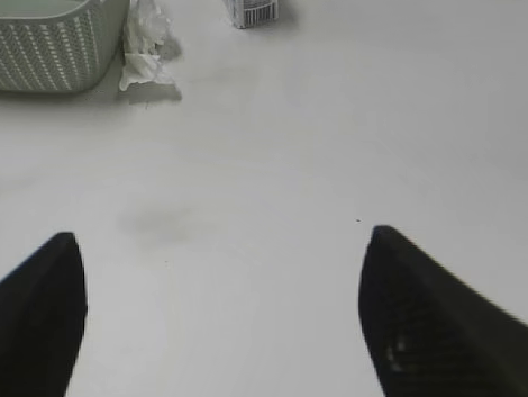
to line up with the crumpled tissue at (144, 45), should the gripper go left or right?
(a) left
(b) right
a
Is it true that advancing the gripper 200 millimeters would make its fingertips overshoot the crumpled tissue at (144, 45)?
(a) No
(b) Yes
a
